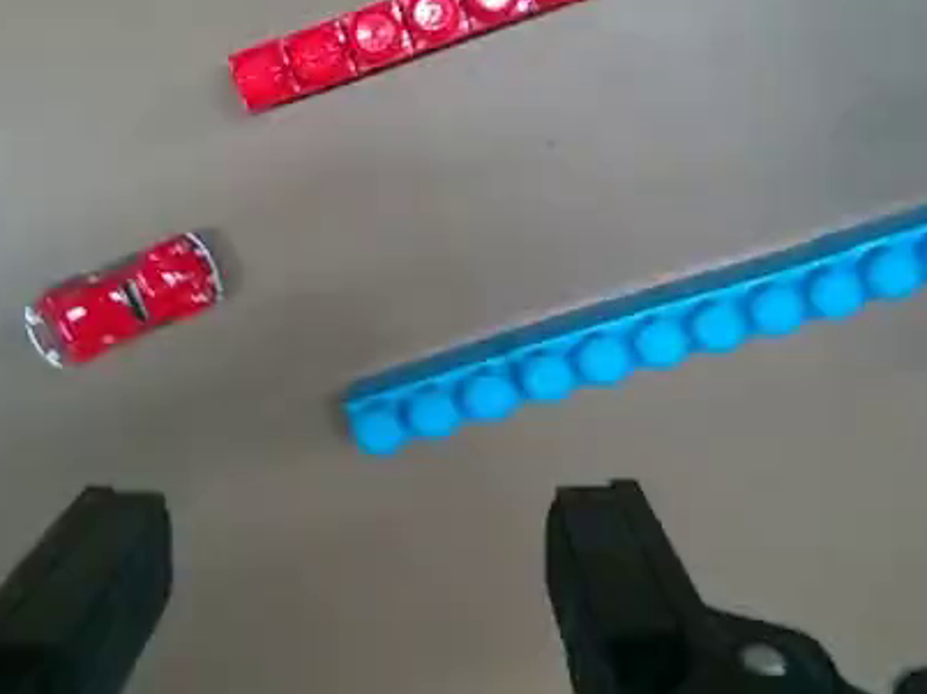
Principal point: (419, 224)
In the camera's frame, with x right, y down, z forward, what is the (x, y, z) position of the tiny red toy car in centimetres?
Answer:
-13.7, 3.2, 48.9
